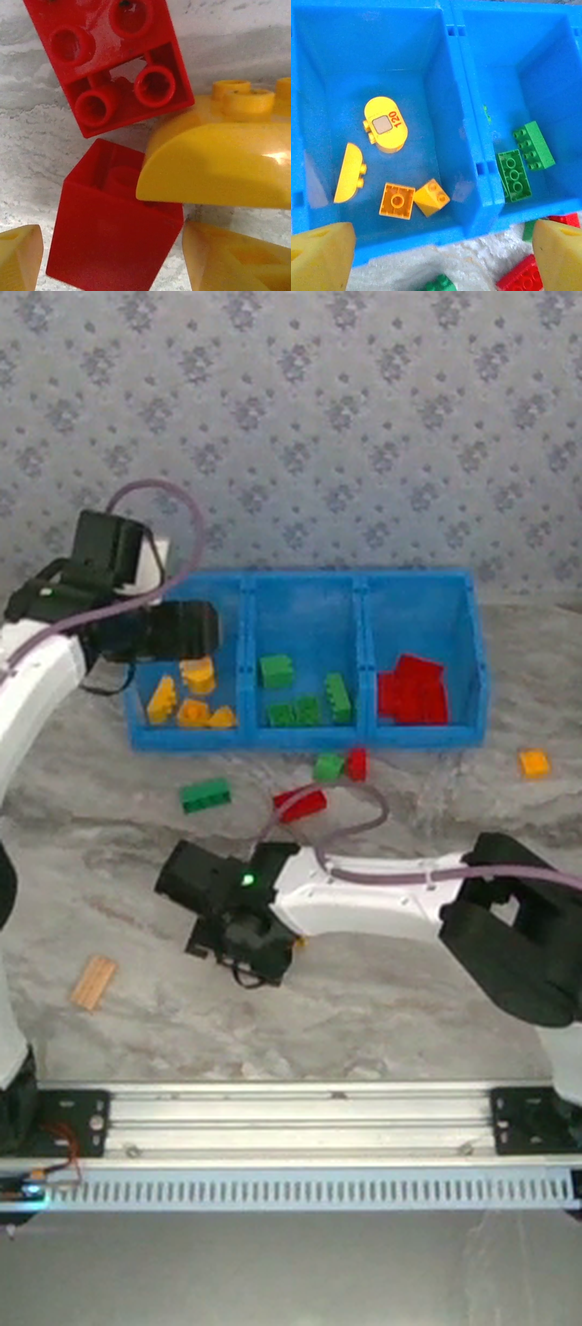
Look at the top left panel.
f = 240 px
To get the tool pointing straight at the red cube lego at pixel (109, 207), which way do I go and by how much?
It needs 1 mm to the left and 32 mm up.
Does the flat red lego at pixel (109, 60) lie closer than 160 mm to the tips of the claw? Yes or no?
Yes.
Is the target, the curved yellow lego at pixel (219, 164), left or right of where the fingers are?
Hmm, right.
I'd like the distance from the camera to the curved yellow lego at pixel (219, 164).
About 49 mm from the camera.
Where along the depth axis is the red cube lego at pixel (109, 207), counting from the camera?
Roughly 60 mm.
